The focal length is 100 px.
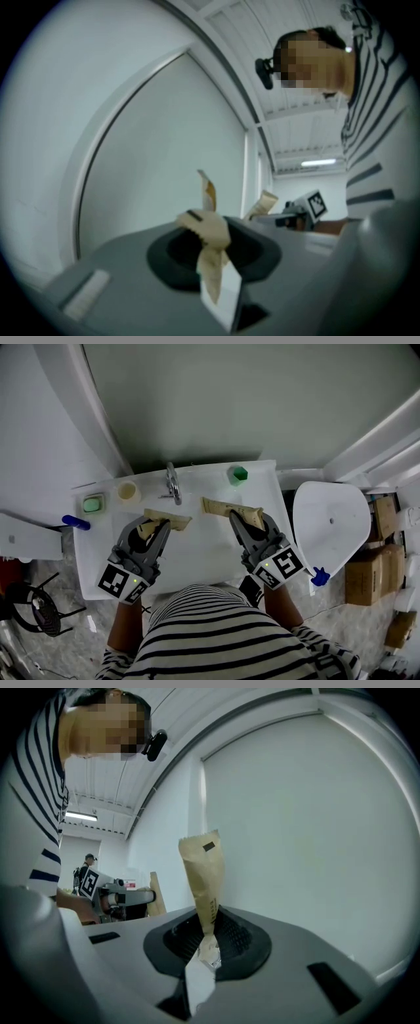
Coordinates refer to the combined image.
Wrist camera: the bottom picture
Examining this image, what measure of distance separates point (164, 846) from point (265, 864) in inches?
30.16

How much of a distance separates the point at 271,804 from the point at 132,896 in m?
0.677

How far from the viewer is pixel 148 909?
0.174 meters

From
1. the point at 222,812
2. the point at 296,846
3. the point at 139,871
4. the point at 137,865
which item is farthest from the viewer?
the point at 137,865

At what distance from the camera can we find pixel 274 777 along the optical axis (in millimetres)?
452

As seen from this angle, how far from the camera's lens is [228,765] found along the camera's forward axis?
0.696m

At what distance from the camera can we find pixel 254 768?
54.1 cm

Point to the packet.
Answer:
(202, 879)

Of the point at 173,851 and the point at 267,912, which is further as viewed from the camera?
the point at 173,851

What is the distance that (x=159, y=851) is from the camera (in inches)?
34.09

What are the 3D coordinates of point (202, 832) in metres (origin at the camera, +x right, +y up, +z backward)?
(-0.058, 0.169, -0.725)

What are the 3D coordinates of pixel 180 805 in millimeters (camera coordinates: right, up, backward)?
(-241, 404, -728)

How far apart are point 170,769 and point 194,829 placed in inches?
55.62

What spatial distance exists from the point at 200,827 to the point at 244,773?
0.537 meters

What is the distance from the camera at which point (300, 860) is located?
349mm

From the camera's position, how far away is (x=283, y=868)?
15.48 inches

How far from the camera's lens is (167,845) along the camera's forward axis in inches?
30.22

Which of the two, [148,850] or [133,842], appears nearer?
[148,850]
